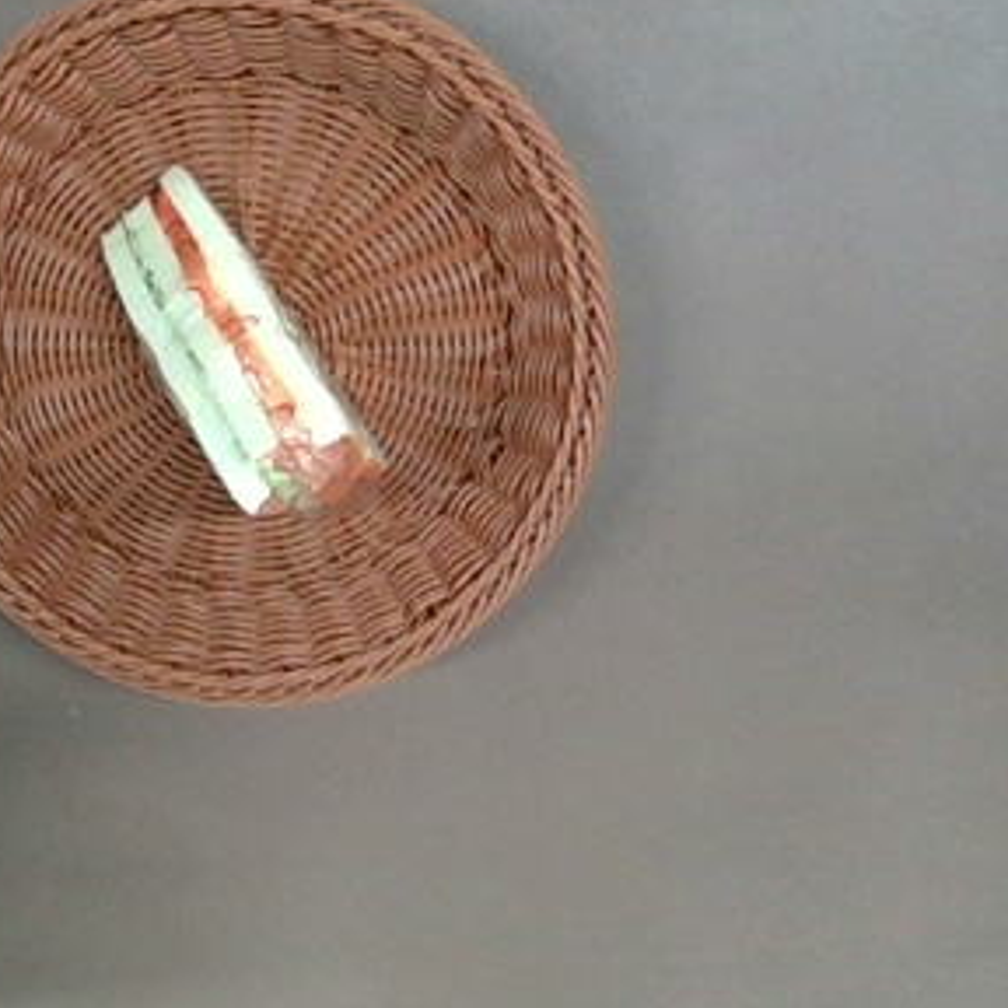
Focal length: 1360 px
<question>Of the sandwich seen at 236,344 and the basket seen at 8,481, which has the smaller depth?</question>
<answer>The sandwich.</answer>
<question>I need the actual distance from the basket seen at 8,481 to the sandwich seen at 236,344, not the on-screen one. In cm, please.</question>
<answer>14.4 cm.</answer>
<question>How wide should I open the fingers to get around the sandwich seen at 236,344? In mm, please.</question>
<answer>54 mm.</answer>
